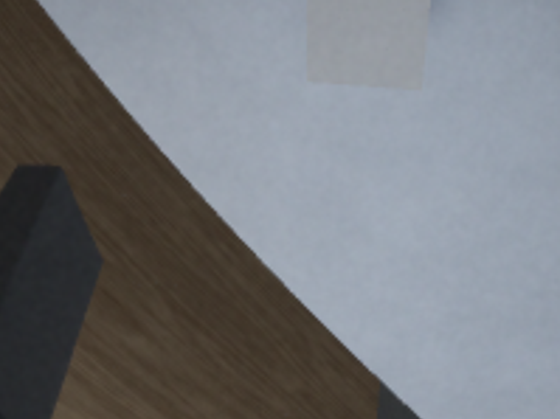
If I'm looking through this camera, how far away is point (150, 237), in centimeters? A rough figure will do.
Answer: 90 centimeters.
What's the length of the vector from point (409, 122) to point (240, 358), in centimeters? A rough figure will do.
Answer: 67 centimeters.
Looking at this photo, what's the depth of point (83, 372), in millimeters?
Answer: 739 millimeters.
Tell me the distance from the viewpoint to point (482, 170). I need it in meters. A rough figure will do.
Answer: 0.38 meters.
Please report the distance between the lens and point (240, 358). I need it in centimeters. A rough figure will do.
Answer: 97 centimeters.
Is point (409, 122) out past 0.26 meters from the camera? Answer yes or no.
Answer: Yes.
